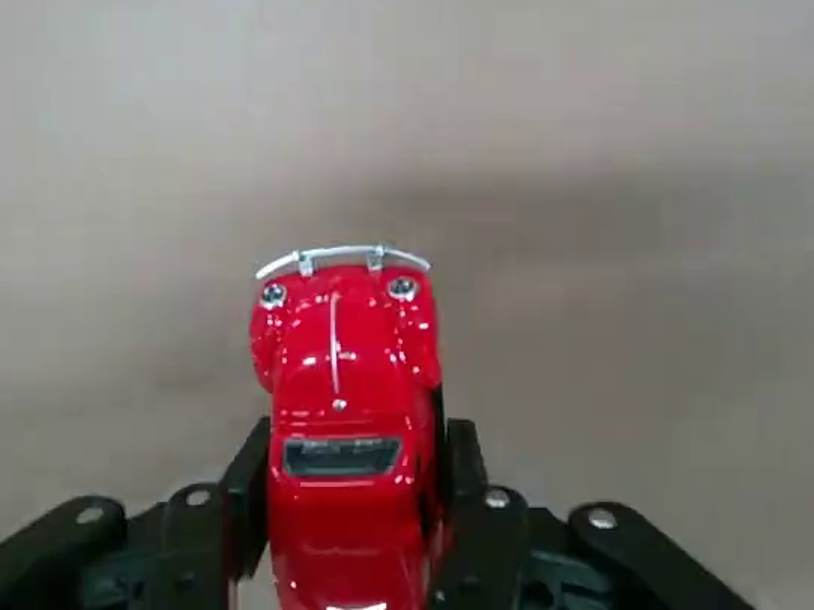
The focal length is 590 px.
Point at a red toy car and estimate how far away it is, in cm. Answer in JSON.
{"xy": [344, 328], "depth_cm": 12.7}
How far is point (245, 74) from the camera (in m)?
0.213
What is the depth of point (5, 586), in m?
0.084
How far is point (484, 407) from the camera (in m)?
0.243
